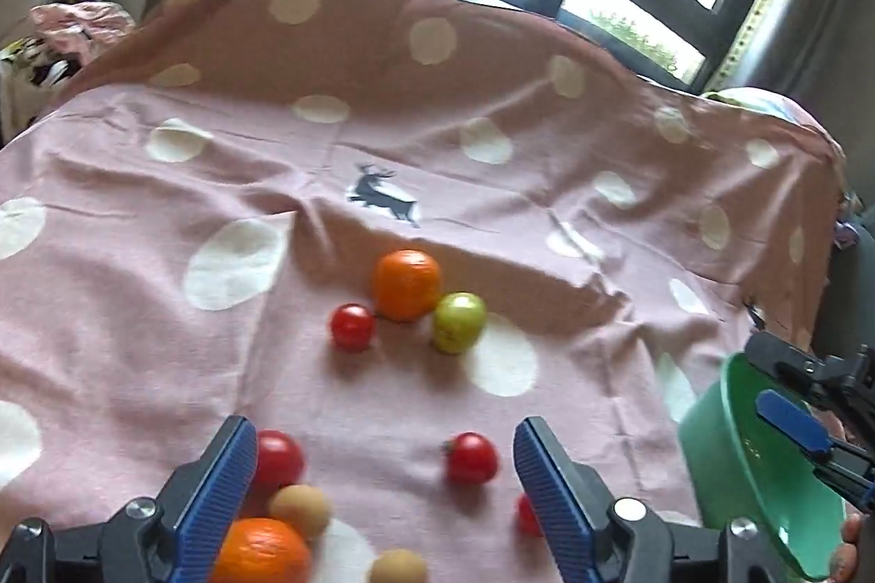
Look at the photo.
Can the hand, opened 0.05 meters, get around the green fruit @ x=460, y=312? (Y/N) Y.
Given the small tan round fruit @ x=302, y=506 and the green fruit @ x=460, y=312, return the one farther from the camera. The green fruit.
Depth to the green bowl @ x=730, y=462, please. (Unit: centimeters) About 17.6 centimeters.
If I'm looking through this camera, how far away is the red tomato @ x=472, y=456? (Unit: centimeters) About 20.0 centimeters.
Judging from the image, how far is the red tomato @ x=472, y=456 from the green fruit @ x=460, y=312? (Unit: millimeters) About 89 millimeters.
